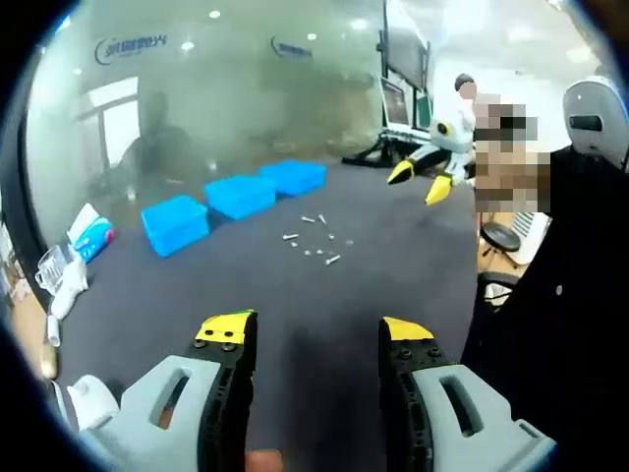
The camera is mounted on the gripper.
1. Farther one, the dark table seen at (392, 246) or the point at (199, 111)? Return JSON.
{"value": "point at (199, 111)"}
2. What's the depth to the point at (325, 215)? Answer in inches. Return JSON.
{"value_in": 15.9}
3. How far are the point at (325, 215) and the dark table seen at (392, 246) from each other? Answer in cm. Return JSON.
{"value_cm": 15.0}
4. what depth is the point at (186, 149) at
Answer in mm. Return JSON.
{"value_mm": 492}
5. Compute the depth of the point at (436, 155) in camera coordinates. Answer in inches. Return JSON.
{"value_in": 12.7}
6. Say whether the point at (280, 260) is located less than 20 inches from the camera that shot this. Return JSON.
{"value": true}
